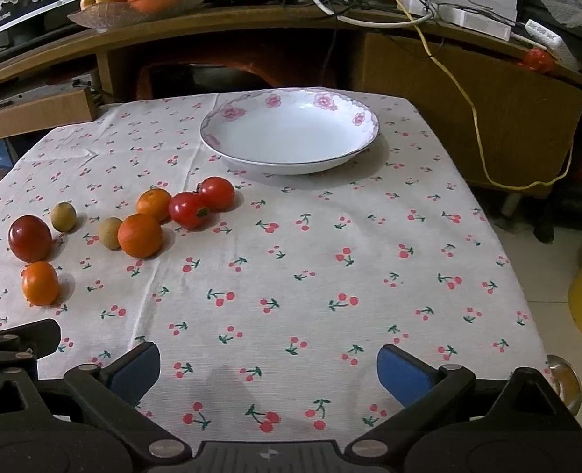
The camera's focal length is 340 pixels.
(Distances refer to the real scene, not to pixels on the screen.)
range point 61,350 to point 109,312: 4.6 centimeters
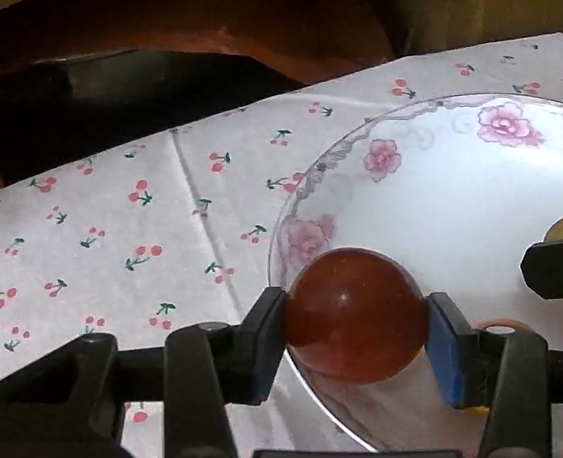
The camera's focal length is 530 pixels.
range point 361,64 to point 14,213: 28.1 centimeters
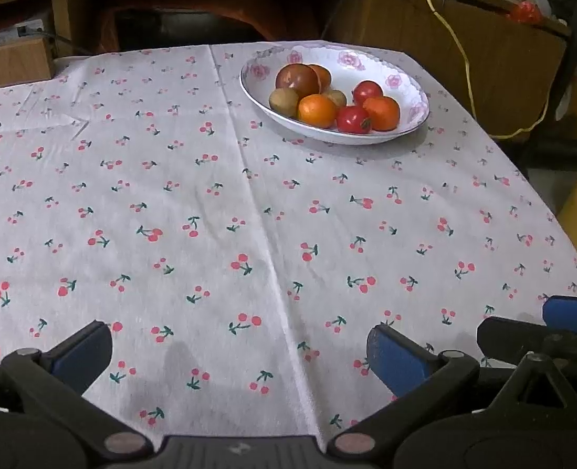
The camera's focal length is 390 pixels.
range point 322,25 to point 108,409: 68.0 centimeters
